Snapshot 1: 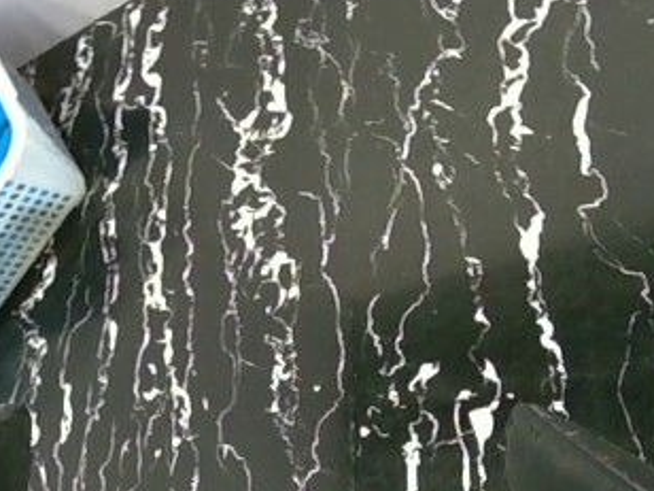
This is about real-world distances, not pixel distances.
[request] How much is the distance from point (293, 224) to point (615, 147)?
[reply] 226 millimeters
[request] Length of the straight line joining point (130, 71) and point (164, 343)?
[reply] 280 millimeters
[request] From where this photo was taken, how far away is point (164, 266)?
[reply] 676 millimeters
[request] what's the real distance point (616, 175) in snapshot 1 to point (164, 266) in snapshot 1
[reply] 361 millimeters
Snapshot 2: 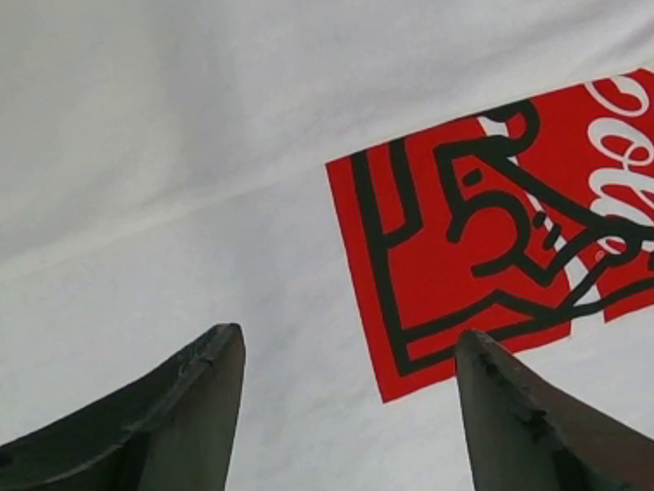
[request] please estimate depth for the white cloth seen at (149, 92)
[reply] 249 millimeters
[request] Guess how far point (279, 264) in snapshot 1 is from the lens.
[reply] 601 millimeters
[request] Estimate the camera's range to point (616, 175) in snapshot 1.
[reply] 471 millimeters
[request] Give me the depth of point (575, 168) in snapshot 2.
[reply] 305 millimeters
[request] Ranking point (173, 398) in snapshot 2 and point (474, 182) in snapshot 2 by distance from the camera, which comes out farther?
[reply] point (474, 182) in snapshot 2
